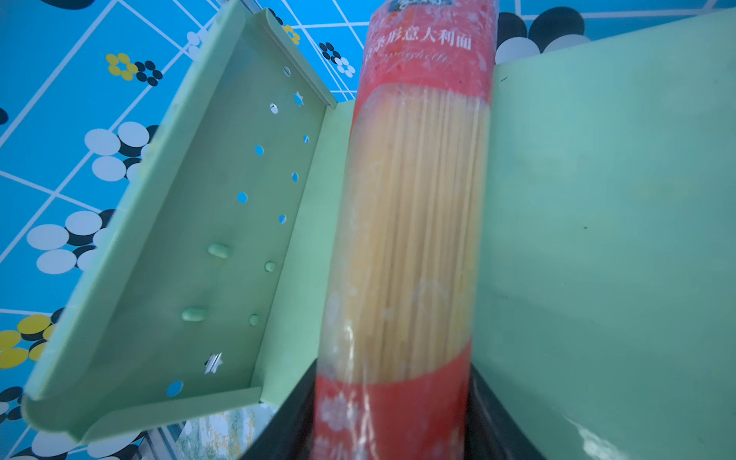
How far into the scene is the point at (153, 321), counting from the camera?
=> 10.5 cm
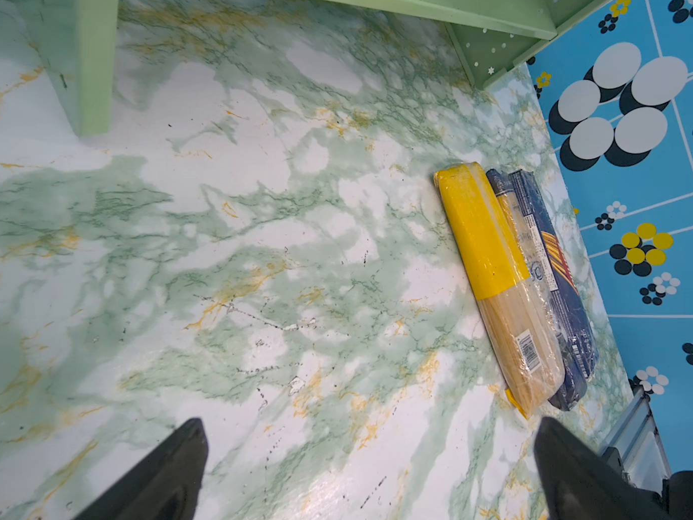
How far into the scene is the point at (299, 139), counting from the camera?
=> 28.4 cm
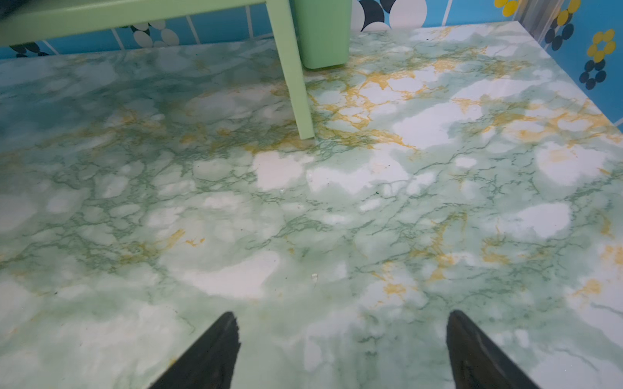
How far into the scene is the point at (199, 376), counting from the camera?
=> 8.1 cm
